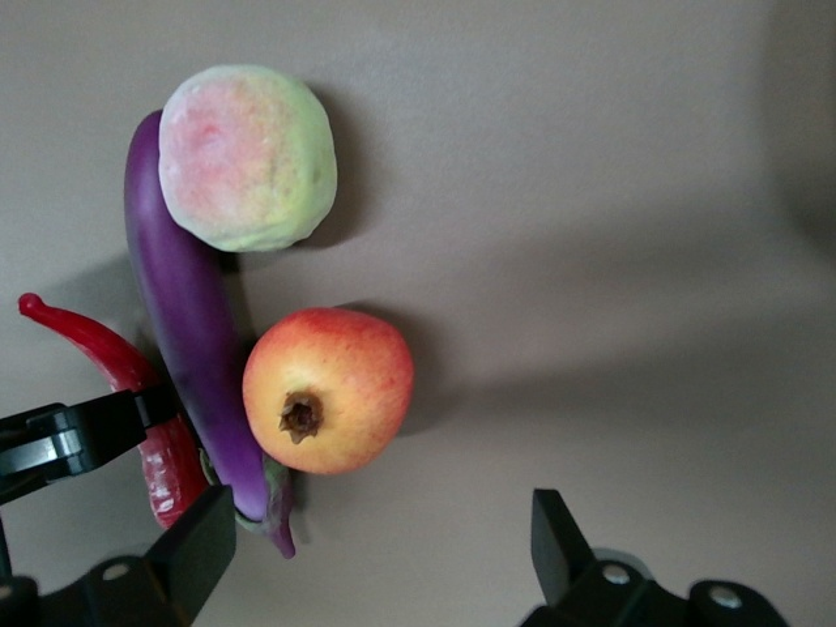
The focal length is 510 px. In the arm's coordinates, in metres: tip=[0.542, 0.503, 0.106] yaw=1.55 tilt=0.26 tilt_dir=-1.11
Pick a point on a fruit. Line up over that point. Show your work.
Fruit: pixel (329, 371)
Going straight down, the gripper lands at: (446, 381)
Offset right in the picture ≈ -0.038 m
Offset up in the picture ≈ 0.026 m
Picture right, in the arm's axes = (cos(yaw), sin(yaw)) = (cos(1.55), sin(1.55)) = (0.021, 1.000)
Picture up, in the arm's axes = (-sin(yaw), cos(yaw)) = (-1.000, 0.021)
Move = offset right × picture right + offset up × picture up = -0.038 × (0.021, 1.000) + 0.026 × (-1.000, 0.021) = (-0.027, -0.037) m
Goal = tip + move = (0.542, 0.503) + (-0.027, -0.037) = (0.515, 0.466) m
Distance to move = √((-0.027)² + (-0.037)²) = 0.046 m
Already lined up (within 0.02 m)? 0.046 ≥ 0.02, so no
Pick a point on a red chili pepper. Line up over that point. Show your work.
Red chili pepper: pixel (173, 469)
Going straight down, the gripper lands at: (446, 381)
Offset right in the picture ≈ -0.147 m
Offset up in the picture ≈ -0.050 m
Picture right, in the arm's axes = (cos(yaw), sin(yaw)) = (cos(1.55), sin(1.55)) = (0.021, 1.000)
Picture up, in the arm's axes = (-sin(yaw), cos(yaw)) = (-1.000, 0.021)
Move = offset right × picture right + offset up × picture up = -0.147 × (0.021, 1.000) + (-0.050) × (-1.000, 0.021) = (0.047, -0.148) m
Goal = tip + move = (0.542, 0.503) + (0.047, -0.148) = (0.589, 0.355) m
Distance to move = √(0.047² + (-0.148)²) = 0.155 m
Already lined up (within 0.02 m)? 0.155 ≥ 0.02, so no
